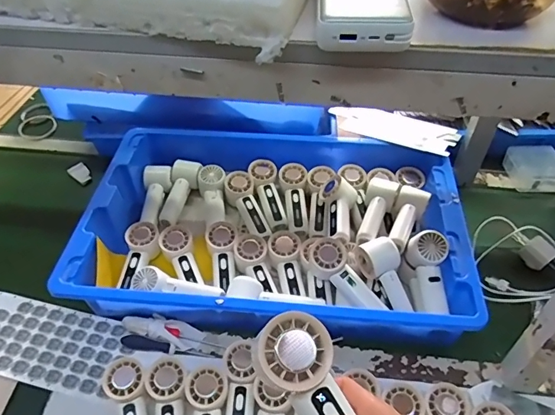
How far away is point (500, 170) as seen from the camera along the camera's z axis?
3.331ft

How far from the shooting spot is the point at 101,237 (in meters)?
0.813

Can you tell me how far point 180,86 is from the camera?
41.6 cm

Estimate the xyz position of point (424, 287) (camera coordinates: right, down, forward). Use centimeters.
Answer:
(23.5, 12.9, 72.8)

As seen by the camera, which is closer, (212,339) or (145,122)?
(212,339)

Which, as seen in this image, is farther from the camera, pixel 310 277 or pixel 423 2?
pixel 310 277

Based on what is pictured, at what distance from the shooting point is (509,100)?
0.376 meters

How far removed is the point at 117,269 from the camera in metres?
0.829

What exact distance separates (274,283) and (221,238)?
0.415 feet

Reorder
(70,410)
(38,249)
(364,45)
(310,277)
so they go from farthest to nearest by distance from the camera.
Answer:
(38,249), (310,277), (70,410), (364,45)

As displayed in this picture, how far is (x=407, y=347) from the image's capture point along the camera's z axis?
70.5 centimetres

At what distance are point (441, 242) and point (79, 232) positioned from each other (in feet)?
1.985

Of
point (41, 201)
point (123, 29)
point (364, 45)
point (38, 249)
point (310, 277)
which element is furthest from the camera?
point (41, 201)

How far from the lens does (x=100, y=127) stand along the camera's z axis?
106.1cm

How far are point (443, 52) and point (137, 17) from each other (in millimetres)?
248

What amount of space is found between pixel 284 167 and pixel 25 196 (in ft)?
1.913

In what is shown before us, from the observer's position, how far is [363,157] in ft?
3.118

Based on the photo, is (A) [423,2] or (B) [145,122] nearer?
(A) [423,2]

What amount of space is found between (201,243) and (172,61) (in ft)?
1.687

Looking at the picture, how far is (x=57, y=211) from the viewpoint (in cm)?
96.8

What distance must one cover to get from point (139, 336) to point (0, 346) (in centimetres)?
23.3

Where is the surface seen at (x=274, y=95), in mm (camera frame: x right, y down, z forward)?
(-3, -100, 407)

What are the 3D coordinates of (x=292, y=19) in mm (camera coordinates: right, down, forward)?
(13, -158, 381)
